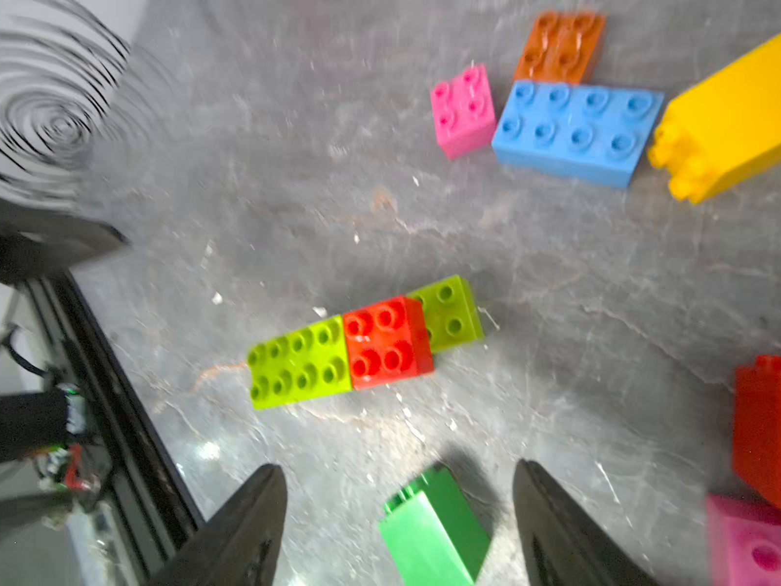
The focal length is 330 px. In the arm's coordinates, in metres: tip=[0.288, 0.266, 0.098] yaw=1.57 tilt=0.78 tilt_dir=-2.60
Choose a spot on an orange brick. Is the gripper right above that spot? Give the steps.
Orange brick: pixel (562, 47)
Spot straight below the gripper: (477, 425)
Error right in the image ≈ 0.053 m
Error up in the image ≈ 0.167 m
Image right, in the arm's axes = (cos(yaw), sin(yaw)) = (cos(1.57), sin(1.57)) = (0.001, 1.000)
Image up, in the arm's axes = (-sin(yaw), cos(yaw)) = (-1.000, 0.001)
Move = error right · image right + error up · image up = 0.053 · (0.001, 1.000) + 0.167 · (-1.000, 0.001) = (-0.167, 0.053) m
Goal = tip + move = (0.288, 0.266) + (-0.167, 0.053) = (0.121, 0.319) m
Length of the move = √((-0.167)² + 0.053²) = 0.175 m
Lined up (within 0.02 m)? 0.175 ≥ 0.02, so no
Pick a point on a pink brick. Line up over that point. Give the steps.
Pink brick: pixel (461, 98)
Spot straight below the gripper: (477, 425)
Error right in the image ≈ 0.004 m
Error up in the image ≈ 0.160 m
Image right, in the arm's axes = (cos(yaw), sin(yaw)) = (cos(1.57), sin(1.57)) = (0.001, 1.000)
Image up, in the arm's axes = (-sin(yaw), cos(yaw)) = (-1.000, 0.001)
Move = error right · image right + error up · image up = 0.004 · (0.001, 1.000) + 0.160 · (-1.000, 0.001) = (-0.160, 0.004) m
Goal = tip + move = (0.288, 0.266) + (-0.160, 0.004) = (0.128, 0.270) m
Length of the move = √((-0.160)² + 0.004²) = 0.160 m
Lined up to begin with (within 0.02 m)? 0.160 ≥ 0.02, so no
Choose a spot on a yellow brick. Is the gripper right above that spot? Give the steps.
Yellow brick: pixel (760, 111)
Spot straight below the gripper: (477, 425)
Error right in the image ≈ 0.109 m
Error up in the image ≈ 0.109 m
Image right, in the arm's axes = (cos(yaw), sin(yaw)) = (cos(1.57), sin(1.57)) = (0.001, 1.000)
Image up, in the arm's axes = (-sin(yaw), cos(yaw)) = (-1.000, 0.001)
Move = error right · image right + error up · image up = 0.109 · (0.001, 1.000) + 0.109 · (-1.000, 0.001) = (-0.109, 0.109) m
Goal = tip + move = (0.288, 0.266) + (-0.109, 0.109) = (0.179, 0.375) m
Length of the move = √((-0.109)² + 0.109²) = 0.154 m
Lined up (within 0.02 m)? 0.154 ≥ 0.02, so no
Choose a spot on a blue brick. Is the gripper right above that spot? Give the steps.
Blue brick: pixel (571, 131)
Spot straight below the gripper: (477, 425)
Error right in the image ≈ 0.054 m
Error up in the image ≈ 0.124 m
Image right, in the arm's axes = (cos(yaw), sin(yaw)) = (cos(1.57), sin(1.57)) = (0.001, 1.000)
Image up, in the arm's axes = (-sin(yaw), cos(yaw)) = (-1.000, 0.001)
Move = error right · image right + error up · image up = 0.054 · (0.001, 1.000) + 0.124 · (-1.000, 0.001) = (-0.124, 0.054) m
Goal = tip + move = (0.288, 0.266) + (-0.124, 0.054) = (0.164, 0.320) m
Length of the move = √((-0.124)² + 0.054²) = 0.135 m
Lined up (within 0.02 m)? 0.135 ≥ 0.02, so no
